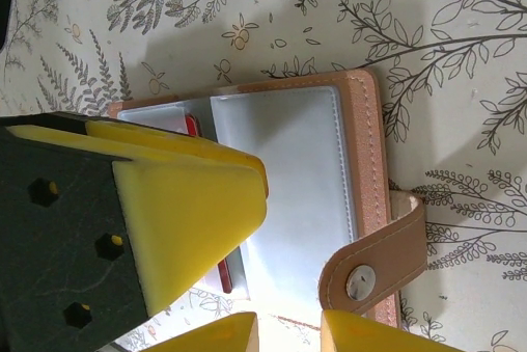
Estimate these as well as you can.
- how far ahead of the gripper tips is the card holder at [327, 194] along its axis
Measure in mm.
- 57 mm
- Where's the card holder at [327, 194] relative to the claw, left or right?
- right
